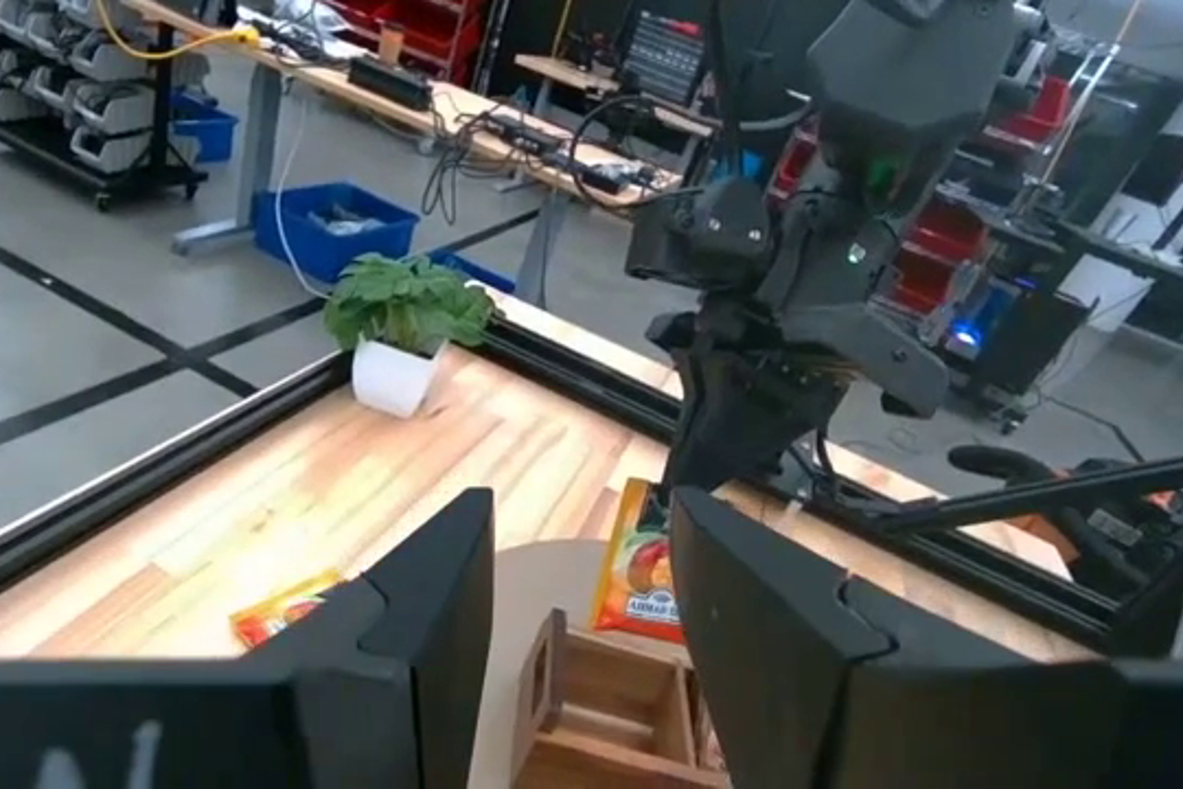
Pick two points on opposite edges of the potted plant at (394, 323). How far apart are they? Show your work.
True size ~ 11.3 cm
Edges: (353, 368), (446, 269)
Apparent size = sqrt((446 - 353)**2 + (368 - 269)**2) = 136 px
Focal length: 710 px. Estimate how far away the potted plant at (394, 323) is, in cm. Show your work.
Distance from the camera = focal length * true size / apparent size = 710 * 11.3 / 136 = 59.0 cm
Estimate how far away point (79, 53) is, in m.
2.395
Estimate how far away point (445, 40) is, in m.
4.250
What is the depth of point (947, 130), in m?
0.256
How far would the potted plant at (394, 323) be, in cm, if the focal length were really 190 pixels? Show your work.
Distance from the camera = focal length * true size / apparent size = 190 * 11.3 / 136 = 15.8 cm
